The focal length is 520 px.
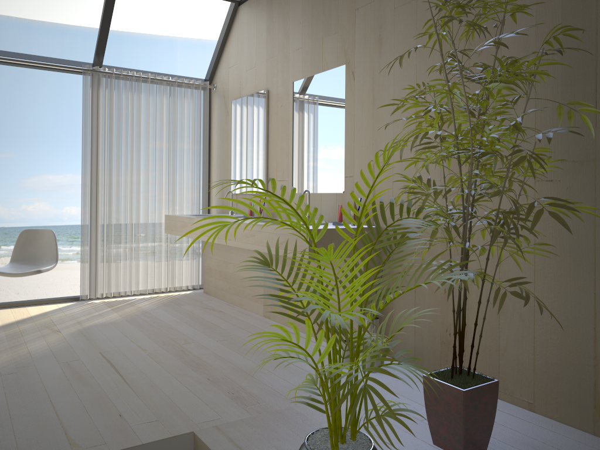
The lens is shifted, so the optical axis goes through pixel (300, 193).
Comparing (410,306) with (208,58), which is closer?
(410,306)

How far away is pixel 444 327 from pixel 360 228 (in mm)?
1431

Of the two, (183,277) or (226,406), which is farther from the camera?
(183,277)

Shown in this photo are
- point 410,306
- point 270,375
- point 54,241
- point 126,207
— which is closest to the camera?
point 270,375

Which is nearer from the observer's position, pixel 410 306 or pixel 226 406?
pixel 226 406

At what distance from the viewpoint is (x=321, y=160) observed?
146 inches

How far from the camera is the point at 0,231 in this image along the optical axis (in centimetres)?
1322

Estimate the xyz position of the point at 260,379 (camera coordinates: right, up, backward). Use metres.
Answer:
(-0.21, -0.97, -2.69)

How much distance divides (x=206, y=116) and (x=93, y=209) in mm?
1406

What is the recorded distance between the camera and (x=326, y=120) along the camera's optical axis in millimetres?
3664

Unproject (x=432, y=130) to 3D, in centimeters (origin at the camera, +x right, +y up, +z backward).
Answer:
(48, 23, -188)

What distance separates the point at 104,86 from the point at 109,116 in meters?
0.27

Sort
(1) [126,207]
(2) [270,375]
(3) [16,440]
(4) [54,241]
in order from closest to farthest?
1. (3) [16,440]
2. (2) [270,375]
3. (4) [54,241]
4. (1) [126,207]

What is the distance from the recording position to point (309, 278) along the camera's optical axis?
3.58m

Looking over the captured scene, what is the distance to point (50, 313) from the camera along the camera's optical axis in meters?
4.15

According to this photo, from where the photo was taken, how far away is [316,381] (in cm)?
175

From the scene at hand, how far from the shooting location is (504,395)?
244 cm

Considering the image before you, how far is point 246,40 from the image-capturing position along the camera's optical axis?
468cm

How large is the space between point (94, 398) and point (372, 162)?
2.00 meters

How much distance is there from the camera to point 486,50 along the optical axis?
2549mm

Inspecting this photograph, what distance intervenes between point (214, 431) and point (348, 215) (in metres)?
1.19

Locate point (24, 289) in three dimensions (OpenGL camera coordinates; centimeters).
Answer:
(-715, -249, -1349)

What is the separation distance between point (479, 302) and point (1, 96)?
14281mm
